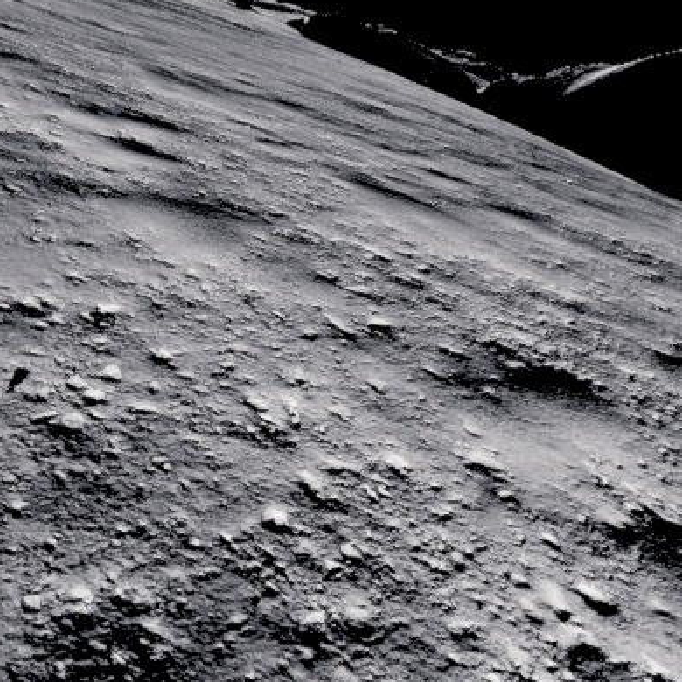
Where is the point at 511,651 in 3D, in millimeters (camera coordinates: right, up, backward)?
(407, -763, -1431)

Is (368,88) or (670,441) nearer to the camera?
(670,441)

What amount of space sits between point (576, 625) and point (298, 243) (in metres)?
2.47

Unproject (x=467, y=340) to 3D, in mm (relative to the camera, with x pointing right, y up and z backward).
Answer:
(631, 1, -3019)

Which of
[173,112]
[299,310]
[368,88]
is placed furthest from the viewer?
[368,88]

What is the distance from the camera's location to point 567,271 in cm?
495

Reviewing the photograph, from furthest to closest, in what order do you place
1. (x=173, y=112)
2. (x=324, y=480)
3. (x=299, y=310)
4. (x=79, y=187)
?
(x=173, y=112) → (x=79, y=187) → (x=299, y=310) → (x=324, y=480)

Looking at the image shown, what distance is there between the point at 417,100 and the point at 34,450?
1574 centimetres

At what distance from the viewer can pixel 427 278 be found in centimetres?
365

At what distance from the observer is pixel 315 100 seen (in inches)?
388

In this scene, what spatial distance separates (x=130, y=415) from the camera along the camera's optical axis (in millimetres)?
1640

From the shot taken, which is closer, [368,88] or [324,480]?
[324,480]

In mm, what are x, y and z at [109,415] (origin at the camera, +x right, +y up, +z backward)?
(-705, -225, -1606)

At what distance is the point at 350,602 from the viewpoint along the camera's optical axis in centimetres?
137

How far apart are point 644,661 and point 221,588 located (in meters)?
1.13

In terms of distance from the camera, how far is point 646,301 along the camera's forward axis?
4887 mm

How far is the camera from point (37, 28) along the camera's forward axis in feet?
25.6

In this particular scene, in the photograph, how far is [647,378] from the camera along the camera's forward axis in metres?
3.39

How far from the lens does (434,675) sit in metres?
1.29

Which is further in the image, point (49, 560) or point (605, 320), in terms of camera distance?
point (605, 320)

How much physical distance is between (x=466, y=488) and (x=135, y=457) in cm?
108

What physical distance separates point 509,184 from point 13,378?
24.6 ft

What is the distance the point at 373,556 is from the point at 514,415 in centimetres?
119
